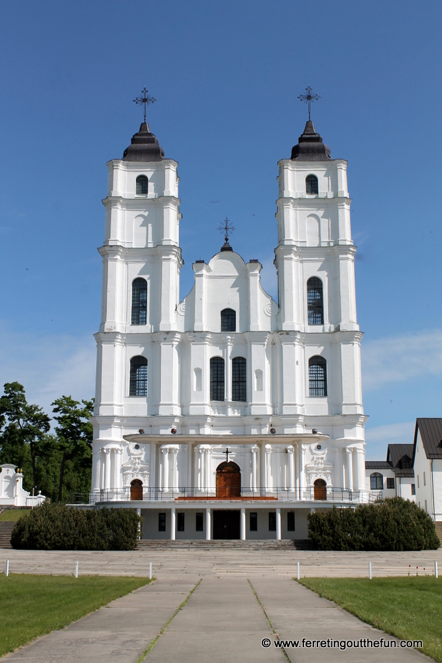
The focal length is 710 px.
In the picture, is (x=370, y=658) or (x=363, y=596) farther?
(x=363, y=596)

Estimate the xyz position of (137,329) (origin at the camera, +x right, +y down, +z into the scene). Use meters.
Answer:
(-6.01, -0.17, 50.84)

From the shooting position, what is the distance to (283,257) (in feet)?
170

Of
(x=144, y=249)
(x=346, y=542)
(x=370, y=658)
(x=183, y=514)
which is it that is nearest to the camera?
(x=370, y=658)

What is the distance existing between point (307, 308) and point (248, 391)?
762 cm

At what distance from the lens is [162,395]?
160ft

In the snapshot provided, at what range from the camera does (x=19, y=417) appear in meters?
67.5

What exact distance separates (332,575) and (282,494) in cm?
2160

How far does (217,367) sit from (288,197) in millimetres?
13975

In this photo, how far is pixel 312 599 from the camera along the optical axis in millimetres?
16656

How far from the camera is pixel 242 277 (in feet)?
173

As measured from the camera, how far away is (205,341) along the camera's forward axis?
164 feet

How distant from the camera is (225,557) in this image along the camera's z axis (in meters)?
33.0

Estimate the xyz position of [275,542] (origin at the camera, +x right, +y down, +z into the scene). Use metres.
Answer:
(2.91, 11.30, 37.81)

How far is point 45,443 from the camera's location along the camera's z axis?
68.1m

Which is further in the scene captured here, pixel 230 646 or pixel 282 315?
pixel 282 315

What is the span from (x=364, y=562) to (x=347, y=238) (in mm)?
28615

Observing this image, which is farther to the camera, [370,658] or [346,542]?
[346,542]

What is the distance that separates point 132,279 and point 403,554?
2802 centimetres

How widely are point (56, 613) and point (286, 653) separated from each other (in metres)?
5.55

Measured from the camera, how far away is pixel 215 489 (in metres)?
47.6

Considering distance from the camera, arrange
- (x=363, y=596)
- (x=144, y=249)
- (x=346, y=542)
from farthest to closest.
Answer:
1. (x=144, y=249)
2. (x=346, y=542)
3. (x=363, y=596)

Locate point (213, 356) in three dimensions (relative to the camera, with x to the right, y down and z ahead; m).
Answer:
(-0.57, 1.79, 50.78)
